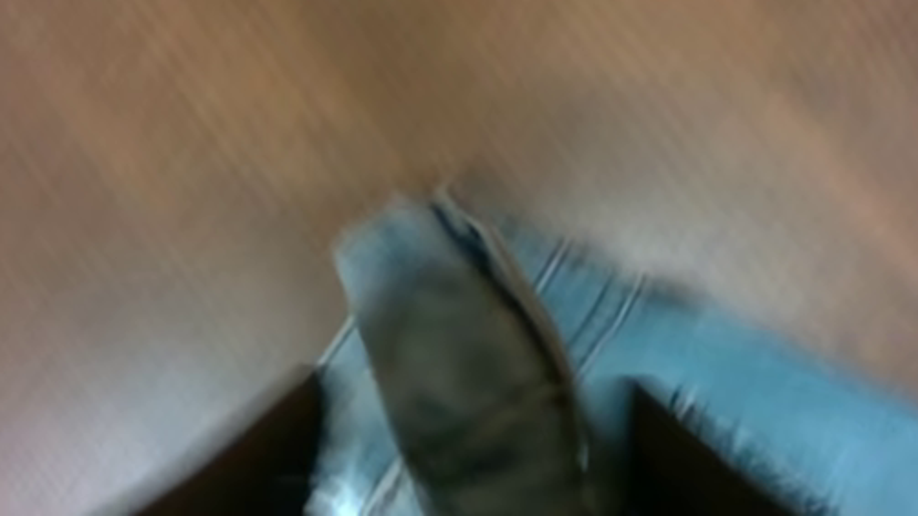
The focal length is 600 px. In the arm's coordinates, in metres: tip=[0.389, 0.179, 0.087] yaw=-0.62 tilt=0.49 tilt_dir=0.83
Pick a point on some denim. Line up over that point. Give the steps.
Denim: at (845, 449)
Going straight down, the gripper lands at: (457, 313)
Gap right in the image ~ 0.131 m
Gap up in the image ~ -0.047 m
Image right, in the arm's axes = (cos(yaw), sin(yaw)) = (cos(-0.62), sin(-0.62)) = (0.814, -0.581)
Image up, in the arm's axes = (-sin(yaw), cos(yaw)) = (0.581, 0.814)
Move = gap right * image right + gap up * image up = 0.131 * (0.814, -0.581) + (-0.047) * (0.581, 0.814) = (0.079, -0.114) m
Target = tip + move = (0.389, 0.179) + (0.079, -0.114) = (0.468, 0.065) m
Length of the move = sqrt(0.079**2 + (-0.114)**2) = 0.139 m
Lined up already (within 0.02 m)? 0.139 >= 0.02, so no
